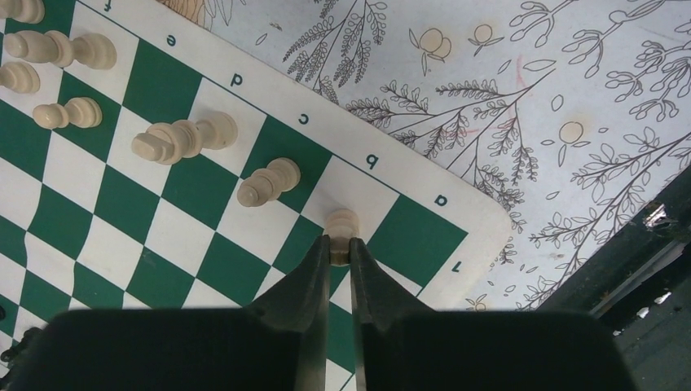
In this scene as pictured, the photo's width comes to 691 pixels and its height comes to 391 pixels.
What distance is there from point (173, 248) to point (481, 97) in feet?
0.604

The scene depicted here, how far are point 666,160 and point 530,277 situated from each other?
73 millimetres

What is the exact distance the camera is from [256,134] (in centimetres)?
17.2

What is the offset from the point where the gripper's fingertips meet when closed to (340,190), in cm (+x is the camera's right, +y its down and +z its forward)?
(-0.1, -2.3, 2.3)

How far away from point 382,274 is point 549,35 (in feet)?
0.377

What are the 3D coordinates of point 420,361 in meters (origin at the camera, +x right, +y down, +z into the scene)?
(0.007, 0.015, 0.033)

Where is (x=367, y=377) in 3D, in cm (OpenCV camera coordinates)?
(0.4, 3.1, 6.0)

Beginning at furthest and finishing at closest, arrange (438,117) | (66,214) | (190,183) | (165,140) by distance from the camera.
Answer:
(66,214)
(190,183)
(438,117)
(165,140)

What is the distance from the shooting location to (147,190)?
196 millimetres

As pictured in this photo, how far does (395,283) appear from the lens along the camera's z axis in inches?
3.67

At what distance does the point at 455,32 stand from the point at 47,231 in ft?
0.869

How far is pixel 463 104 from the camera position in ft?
0.490

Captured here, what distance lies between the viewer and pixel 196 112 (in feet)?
0.574

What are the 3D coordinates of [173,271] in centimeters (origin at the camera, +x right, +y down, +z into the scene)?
(-10.5, 4.4, 21.1)

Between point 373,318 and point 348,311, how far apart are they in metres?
0.133

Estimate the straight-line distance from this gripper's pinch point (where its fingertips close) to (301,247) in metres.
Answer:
0.044

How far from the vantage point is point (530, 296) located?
170 mm

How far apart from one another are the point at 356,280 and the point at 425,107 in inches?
3.55

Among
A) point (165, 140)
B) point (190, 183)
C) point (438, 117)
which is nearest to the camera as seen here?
point (165, 140)

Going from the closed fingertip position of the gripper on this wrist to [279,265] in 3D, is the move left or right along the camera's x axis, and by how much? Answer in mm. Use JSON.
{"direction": "left", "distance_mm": 35}

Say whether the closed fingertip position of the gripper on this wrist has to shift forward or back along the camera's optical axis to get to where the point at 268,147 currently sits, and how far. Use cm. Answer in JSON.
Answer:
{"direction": "forward", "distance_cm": 2.4}

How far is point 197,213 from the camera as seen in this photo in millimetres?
194

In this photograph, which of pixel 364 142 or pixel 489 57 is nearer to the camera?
pixel 489 57

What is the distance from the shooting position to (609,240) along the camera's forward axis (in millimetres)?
170

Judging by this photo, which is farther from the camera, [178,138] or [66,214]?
[66,214]

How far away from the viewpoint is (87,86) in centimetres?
18.4

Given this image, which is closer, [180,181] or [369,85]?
[369,85]
